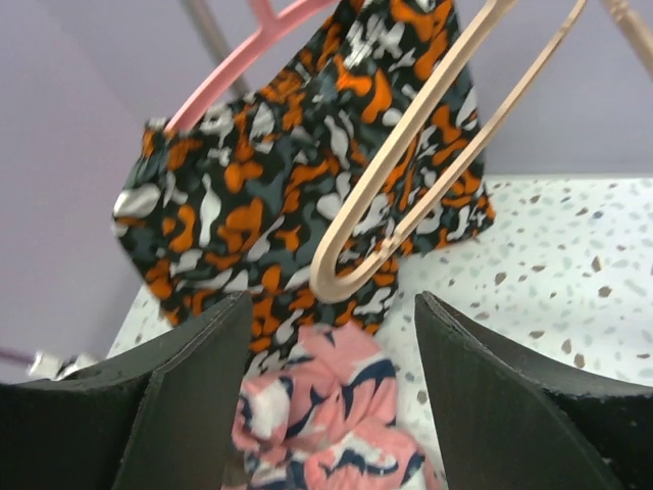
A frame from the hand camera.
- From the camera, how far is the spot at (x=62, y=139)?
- ~71.8 centimeters
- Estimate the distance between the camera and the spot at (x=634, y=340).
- ~52.8 centimeters
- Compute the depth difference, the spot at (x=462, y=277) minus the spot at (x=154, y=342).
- ~55.2 centimeters
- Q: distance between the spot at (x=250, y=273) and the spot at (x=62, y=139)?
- ~53.1 centimeters
